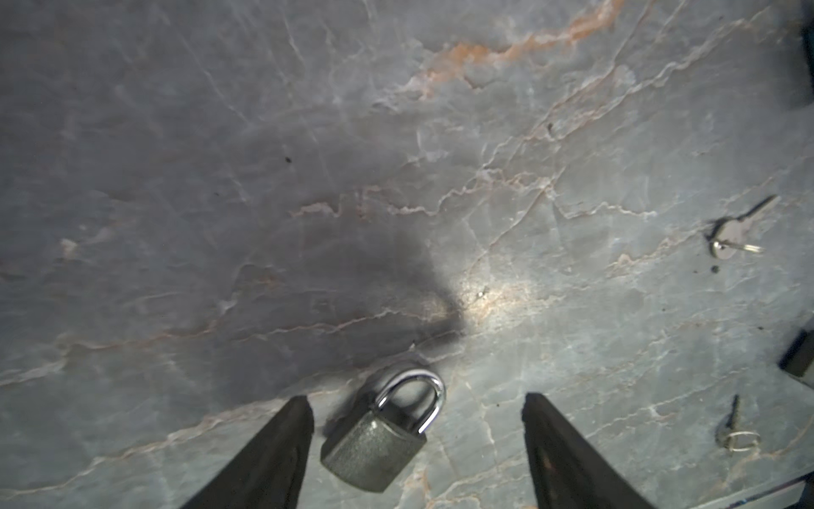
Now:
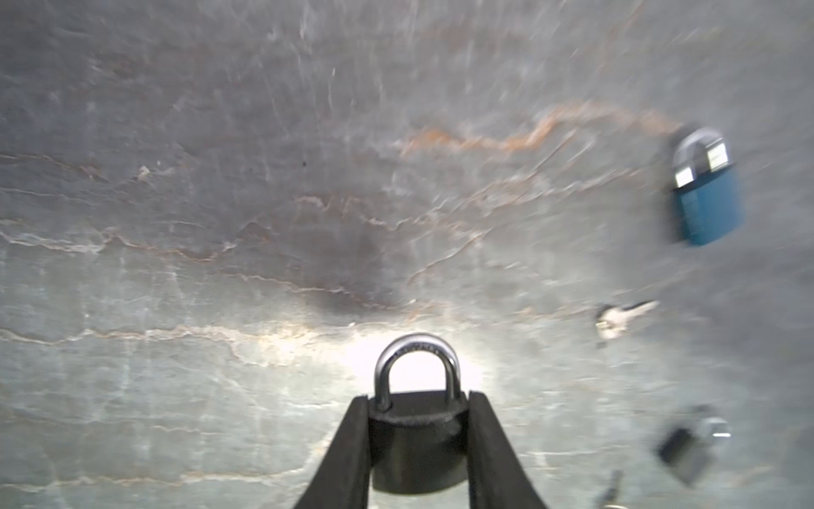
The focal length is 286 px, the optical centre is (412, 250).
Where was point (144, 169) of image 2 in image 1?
[67, 244]
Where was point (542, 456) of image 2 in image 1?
[653, 408]
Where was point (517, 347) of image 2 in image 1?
[615, 305]
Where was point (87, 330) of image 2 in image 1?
[95, 458]
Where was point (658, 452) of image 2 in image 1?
[778, 363]
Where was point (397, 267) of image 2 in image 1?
[451, 260]
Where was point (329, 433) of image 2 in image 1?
[417, 465]
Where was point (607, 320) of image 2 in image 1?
[719, 239]
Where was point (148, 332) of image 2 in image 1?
[170, 437]
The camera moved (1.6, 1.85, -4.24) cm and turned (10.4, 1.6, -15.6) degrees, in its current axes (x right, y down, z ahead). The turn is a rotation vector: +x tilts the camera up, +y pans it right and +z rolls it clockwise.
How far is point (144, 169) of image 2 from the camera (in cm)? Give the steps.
Match in image 1: (67, 244)
Lens distortion: small
With the camera's turn undone = (67, 244) rotated by (-10.4, -1.6, 15.6) degrees = (61, 200)
Parallax in x = 61 − 144 = -83 px
Pixels from centre = 61 − 412 = -351 px
Depth = (focal length × move right − pixels from centre × move ahead) ÷ parallax = (286 × 1.6 − (-351) × (-4.24)) ÷ (-83) = (457.6 − 1488.24) ÷ (-83) = -1030.64 ÷ (-83) = 12.4 cm
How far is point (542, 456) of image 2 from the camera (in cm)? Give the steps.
Match in image 1: (653, 408)
Lens distortion: small, but non-square pixels can throw off triangulation
Estimated depth ≈ 18.6 cm
